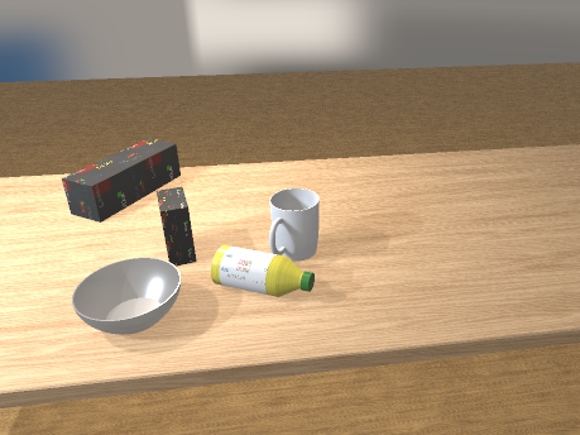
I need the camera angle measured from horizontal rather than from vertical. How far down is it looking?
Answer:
30°
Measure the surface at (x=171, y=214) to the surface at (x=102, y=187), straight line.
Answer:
257 mm
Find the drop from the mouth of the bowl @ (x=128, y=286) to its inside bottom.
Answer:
54 mm
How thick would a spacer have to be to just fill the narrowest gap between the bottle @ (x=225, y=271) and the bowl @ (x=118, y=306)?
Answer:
49 mm
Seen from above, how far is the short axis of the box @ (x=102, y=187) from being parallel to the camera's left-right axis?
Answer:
31°
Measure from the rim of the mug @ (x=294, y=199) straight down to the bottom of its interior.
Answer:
100 mm
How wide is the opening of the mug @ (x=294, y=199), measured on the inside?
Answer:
84 mm
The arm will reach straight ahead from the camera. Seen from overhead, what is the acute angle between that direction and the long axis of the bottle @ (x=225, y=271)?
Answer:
66°
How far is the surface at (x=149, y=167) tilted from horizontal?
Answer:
90°
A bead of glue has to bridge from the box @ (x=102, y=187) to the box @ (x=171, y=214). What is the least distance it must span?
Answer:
172 mm
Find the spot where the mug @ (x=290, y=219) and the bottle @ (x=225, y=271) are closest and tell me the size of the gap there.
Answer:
18 mm
